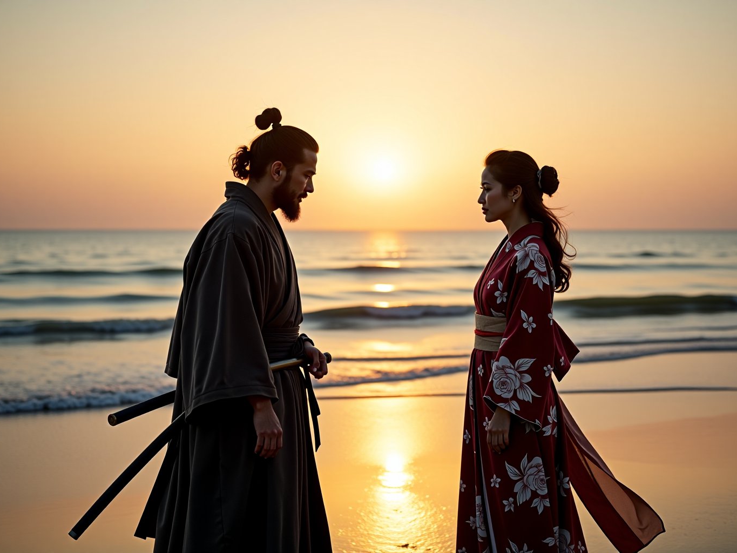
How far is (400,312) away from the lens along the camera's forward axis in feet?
44.3

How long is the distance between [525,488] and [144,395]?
4432mm

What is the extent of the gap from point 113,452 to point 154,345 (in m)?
5.26

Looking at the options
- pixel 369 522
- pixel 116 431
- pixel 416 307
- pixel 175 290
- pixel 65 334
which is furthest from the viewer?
pixel 175 290

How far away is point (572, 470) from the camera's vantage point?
2.42 m

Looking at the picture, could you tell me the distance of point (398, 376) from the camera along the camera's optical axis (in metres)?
6.89

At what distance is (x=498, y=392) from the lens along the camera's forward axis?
2.30 metres

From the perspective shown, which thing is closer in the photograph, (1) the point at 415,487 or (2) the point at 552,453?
(2) the point at 552,453

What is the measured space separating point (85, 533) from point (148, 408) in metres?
1.47

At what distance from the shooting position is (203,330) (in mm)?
1973

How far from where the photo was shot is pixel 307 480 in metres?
2.26

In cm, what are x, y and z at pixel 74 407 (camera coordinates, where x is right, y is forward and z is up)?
(-222, 567, -99)

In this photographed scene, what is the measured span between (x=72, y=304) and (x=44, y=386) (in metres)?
9.24

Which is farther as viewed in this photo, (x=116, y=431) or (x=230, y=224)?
(x=116, y=431)

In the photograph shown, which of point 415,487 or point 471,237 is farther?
point 471,237

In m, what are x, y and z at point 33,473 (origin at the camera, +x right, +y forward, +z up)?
(-1.81, 4.06, -1.06)

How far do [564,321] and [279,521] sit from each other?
11.4 m

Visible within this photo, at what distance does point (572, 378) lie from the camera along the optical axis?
6.60 m

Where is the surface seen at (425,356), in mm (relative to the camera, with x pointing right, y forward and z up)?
(655, 8583, -925)

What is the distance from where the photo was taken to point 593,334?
424 inches

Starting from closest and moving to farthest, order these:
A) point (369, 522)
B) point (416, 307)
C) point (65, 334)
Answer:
point (369, 522) < point (65, 334) < point (416, 307)

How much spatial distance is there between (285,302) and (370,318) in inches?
430

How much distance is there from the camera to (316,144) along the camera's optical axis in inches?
88.1
